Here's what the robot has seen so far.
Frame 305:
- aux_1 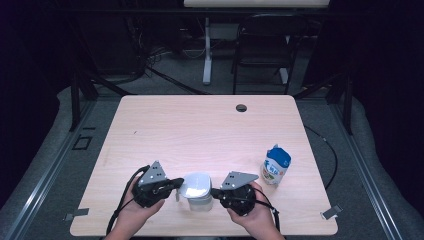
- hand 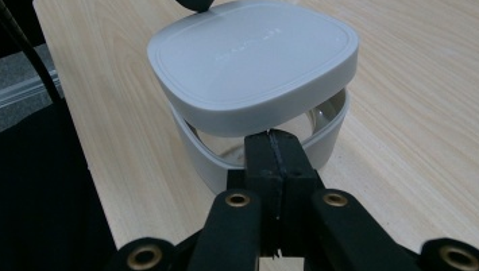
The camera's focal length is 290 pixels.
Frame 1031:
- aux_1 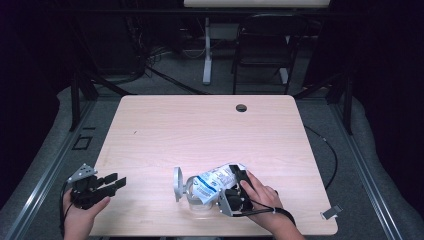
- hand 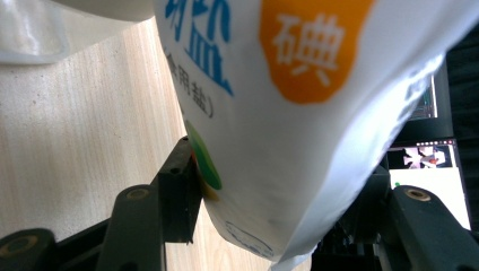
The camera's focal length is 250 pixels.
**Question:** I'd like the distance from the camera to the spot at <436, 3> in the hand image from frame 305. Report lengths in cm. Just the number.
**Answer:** 33.3

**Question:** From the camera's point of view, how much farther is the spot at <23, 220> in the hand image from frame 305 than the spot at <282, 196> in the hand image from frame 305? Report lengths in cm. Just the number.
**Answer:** 17.8

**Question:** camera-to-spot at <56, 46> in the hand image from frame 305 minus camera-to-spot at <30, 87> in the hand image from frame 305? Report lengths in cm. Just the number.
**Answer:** -78.3

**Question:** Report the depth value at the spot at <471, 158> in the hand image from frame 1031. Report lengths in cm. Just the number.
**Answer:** 153.4

